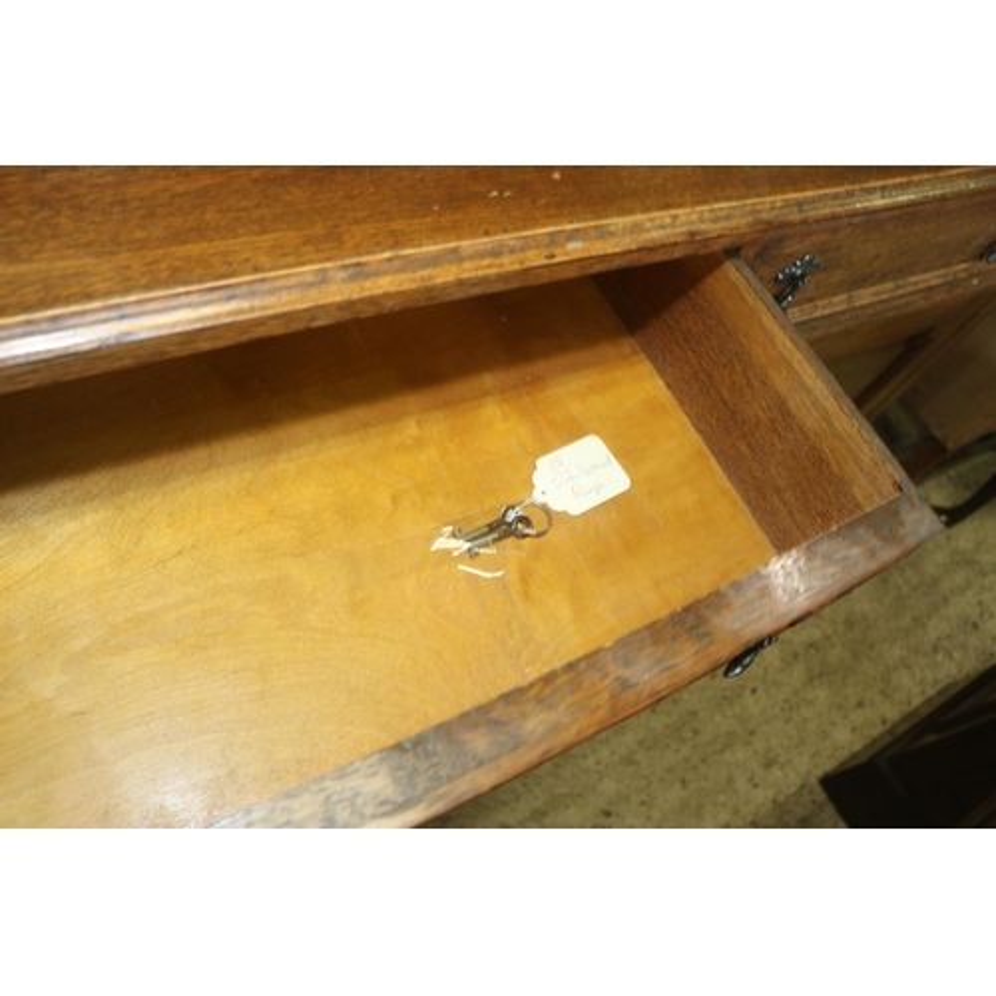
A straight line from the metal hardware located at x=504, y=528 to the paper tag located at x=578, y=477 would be five centimetres long.
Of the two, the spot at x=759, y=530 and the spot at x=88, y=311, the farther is the spot at x=759, y=530.
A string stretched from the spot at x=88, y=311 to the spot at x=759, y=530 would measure thirty-six centimetres.
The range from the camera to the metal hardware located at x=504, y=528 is fifty-two centimetres.
